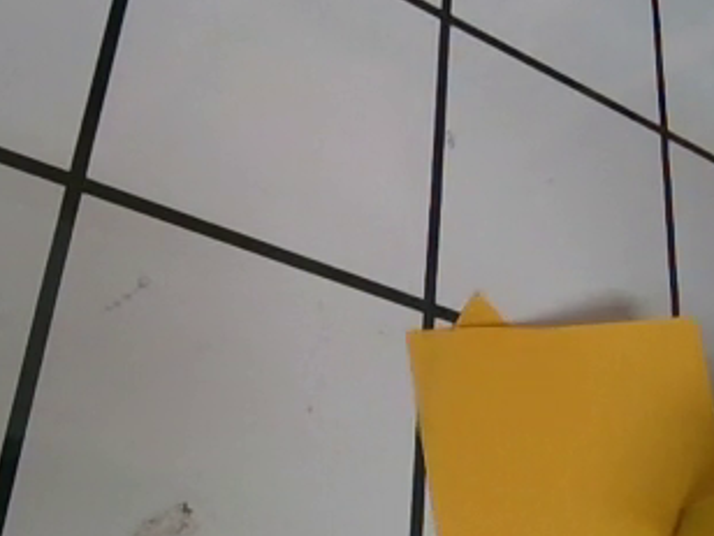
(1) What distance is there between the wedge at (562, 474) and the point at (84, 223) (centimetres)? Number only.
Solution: 14.6
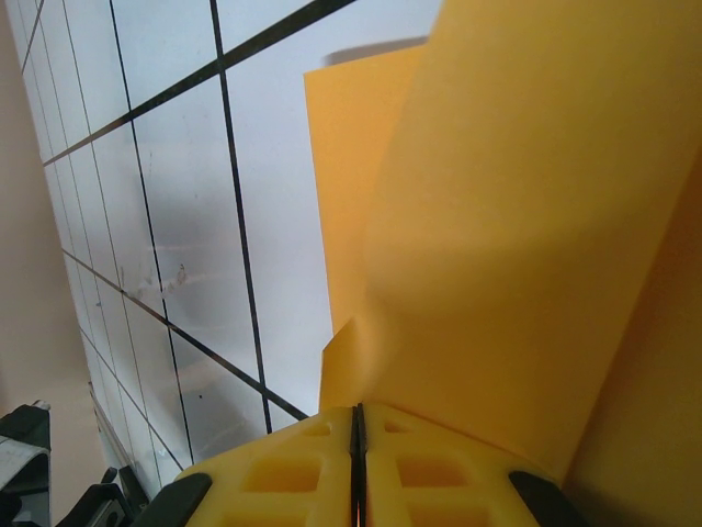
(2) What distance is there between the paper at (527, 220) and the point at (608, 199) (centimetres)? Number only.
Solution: 1.0
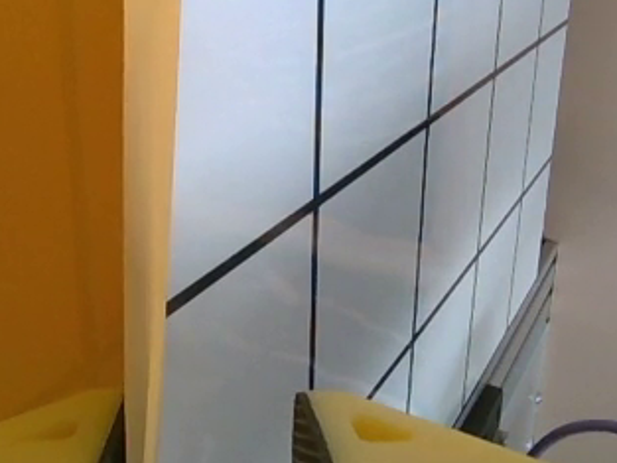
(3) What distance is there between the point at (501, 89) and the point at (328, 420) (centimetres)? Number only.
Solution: 36.5
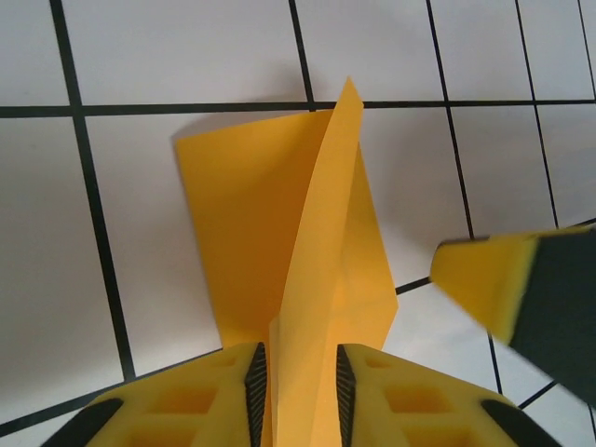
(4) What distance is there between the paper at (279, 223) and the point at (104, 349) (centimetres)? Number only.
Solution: 8.3
